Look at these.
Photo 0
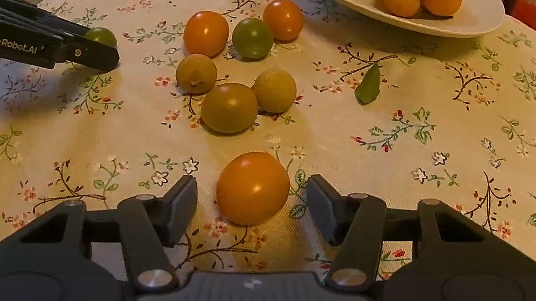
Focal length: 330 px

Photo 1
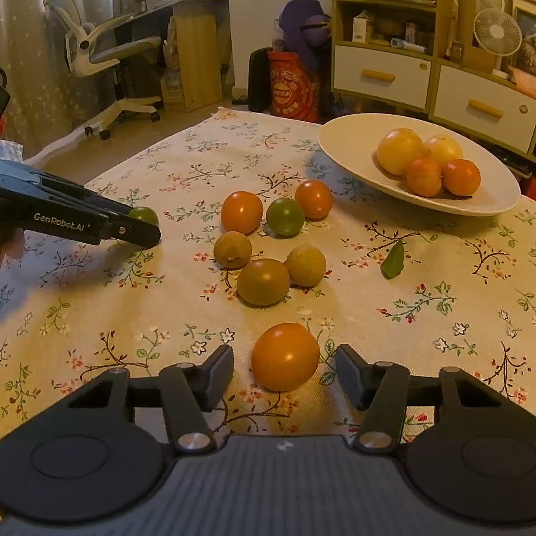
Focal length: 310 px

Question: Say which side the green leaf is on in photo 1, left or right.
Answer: right

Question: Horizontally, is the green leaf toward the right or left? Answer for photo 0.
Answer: right

